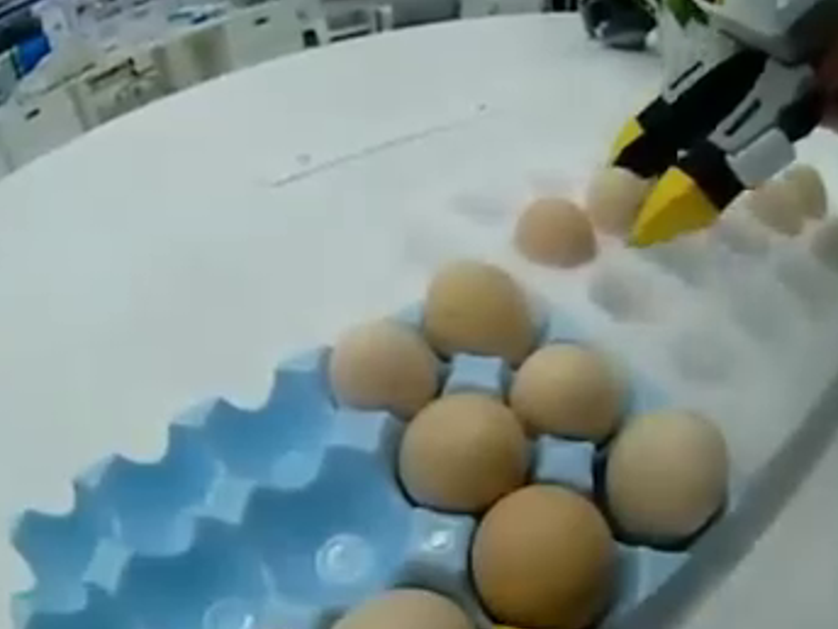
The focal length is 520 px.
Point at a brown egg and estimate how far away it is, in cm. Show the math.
Position in the image: (466, 444)
Edge pixels: (400, 454), (529, 454)
Span in the image = 529 - 400 = 129 px
Actual span: about 3.9 cm
Depth = focal length * actual span / span in the image = 520 * 3.9 / 129 = 15.7 cm
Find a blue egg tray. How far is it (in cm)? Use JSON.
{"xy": [271, 518], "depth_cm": 15.9}
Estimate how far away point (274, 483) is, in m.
0.17
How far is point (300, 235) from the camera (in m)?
0.34
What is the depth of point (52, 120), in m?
1.83
